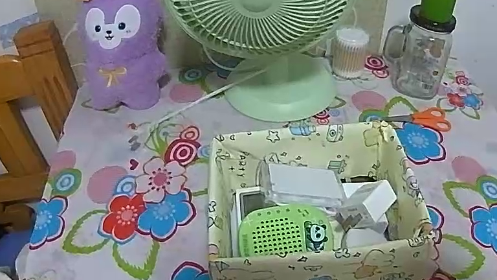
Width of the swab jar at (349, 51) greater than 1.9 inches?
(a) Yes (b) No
a
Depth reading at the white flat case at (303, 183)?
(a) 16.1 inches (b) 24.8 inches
a
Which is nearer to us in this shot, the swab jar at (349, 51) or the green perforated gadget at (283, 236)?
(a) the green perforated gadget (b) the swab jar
a
